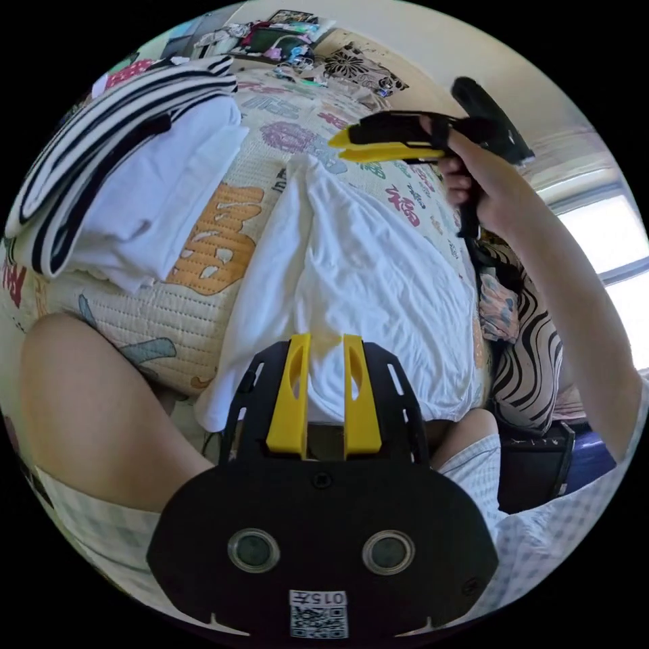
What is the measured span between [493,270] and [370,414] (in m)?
0.955

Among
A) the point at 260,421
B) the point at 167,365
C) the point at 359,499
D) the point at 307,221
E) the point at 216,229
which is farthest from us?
the point at 307,221

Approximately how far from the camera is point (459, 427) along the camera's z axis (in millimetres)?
396

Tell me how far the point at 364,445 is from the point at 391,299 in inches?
9.47

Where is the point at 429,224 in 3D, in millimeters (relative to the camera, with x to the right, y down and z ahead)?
(287, -303, 444)

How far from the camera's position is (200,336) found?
0.476 feet

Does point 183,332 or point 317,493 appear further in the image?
point 183,332

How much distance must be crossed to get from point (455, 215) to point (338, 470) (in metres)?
1.119

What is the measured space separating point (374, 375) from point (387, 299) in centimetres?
19.7

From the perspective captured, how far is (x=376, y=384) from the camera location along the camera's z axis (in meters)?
0.085

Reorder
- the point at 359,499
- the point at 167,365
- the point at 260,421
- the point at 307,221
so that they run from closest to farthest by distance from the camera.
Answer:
1. the point at 359,499
2. the point at 260,421
3. the point at 167,365
4. the point at 307,221

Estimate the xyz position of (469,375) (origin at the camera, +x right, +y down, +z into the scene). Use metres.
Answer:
(0.329, 0.104, 0.364)

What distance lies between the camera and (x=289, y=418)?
6.9cm

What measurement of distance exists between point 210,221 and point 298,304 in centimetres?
14.1

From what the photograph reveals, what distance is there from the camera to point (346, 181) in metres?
0.292

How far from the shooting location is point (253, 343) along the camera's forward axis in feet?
0.536

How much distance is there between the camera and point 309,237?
0.225 meters

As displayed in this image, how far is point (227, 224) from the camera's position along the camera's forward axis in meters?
0.176

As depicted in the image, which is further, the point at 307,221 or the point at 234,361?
the point at 307,221

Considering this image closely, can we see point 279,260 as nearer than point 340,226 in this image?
Yes

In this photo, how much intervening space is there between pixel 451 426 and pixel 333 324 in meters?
0.483

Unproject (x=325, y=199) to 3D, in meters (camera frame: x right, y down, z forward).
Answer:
(-0.004, -0.186, 0.231)

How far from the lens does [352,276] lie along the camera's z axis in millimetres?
234
